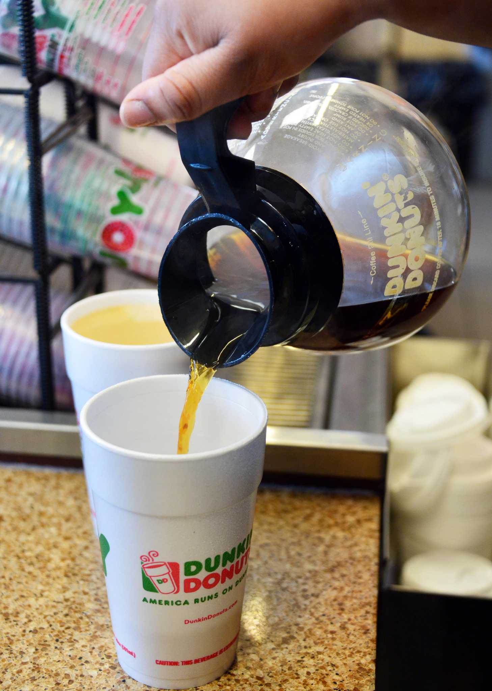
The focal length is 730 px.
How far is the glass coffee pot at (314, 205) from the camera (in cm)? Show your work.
Opposite edges: (165, 248), (469, 248)
Actual size ≈ 22.4 cm
Size in the image = 469 - 165 = 304 px
Distance from the camera = focal length * actual size / size in the image = 730 * 22.4 / 304 = 53.8 cm
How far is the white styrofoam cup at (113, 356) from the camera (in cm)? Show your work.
Opposite edges: (74, 407), (187, 357)
Actual size ≈ 10.5 cm
Size in the image = sqrt((187 - 74)^2 + (407 - 357)^2) = 124 px
Distance from the camera = focal length * actual size / size in the image = 730 * 10.5 / 124 = 61.8 cm
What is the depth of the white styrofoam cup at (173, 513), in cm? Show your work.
Opposite edges: (173, 374), (173, 688)
Actual size ≈ 21.0 cm
Size in the image = 688 - 374 = 314 px
Distance from the camera = focal length * actual size / size in the image = 730 * 21.0 / 314 = 48.8 cm
